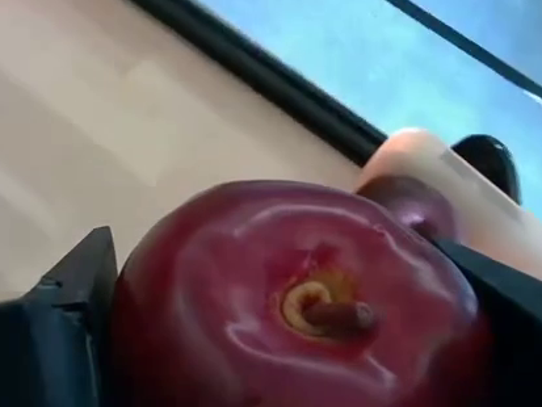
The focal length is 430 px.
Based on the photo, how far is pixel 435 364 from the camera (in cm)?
6.9

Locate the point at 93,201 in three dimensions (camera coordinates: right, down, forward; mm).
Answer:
(-106, -1, 253)

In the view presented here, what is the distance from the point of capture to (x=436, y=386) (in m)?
0.069

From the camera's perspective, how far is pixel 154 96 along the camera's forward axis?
285mm

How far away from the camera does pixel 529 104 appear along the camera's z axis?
1563 mm

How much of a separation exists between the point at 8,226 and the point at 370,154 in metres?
0.229

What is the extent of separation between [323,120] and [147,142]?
0.119 meters

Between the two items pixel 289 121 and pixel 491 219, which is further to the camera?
pixel 289 121

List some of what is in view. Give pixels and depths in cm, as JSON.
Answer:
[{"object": "dark red apple", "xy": [288, 351], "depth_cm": 6.8}]

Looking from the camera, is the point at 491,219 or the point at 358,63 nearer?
the point at 491,219

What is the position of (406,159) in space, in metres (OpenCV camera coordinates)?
(0.073, -0.024, 0.234)

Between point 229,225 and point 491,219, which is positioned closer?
point 229,225

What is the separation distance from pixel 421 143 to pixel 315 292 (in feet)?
0.625

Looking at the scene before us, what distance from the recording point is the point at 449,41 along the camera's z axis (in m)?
1.585

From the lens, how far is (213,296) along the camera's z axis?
0.071 metres

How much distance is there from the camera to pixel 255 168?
0.283 meters

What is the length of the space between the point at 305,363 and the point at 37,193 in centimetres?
23.2

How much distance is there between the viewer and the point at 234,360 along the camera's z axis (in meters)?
0.065
